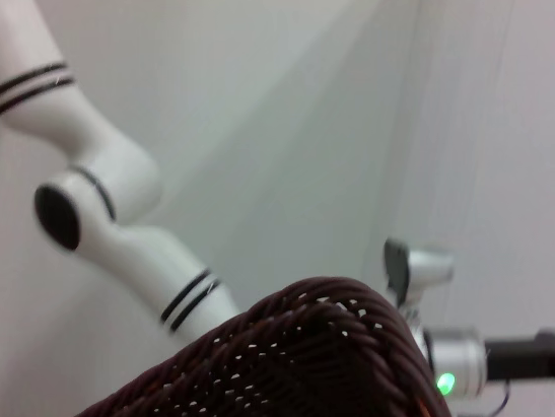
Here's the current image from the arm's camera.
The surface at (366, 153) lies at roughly 1.001 meters from the camera.
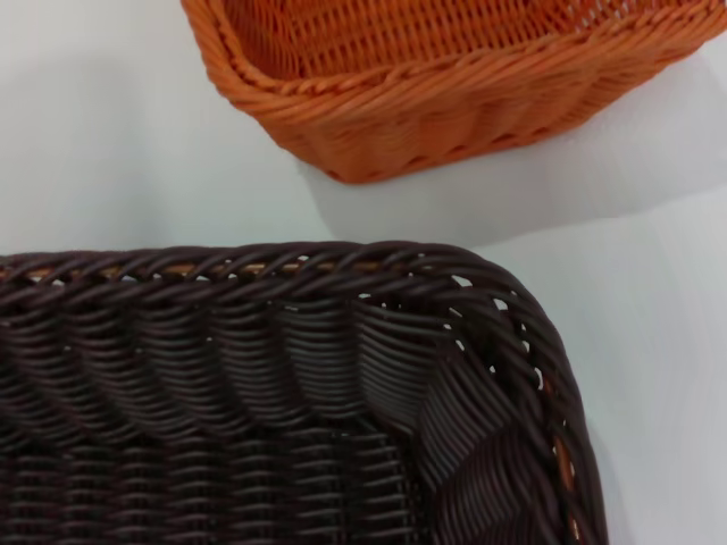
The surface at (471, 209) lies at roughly 0.287 meters from the camera.
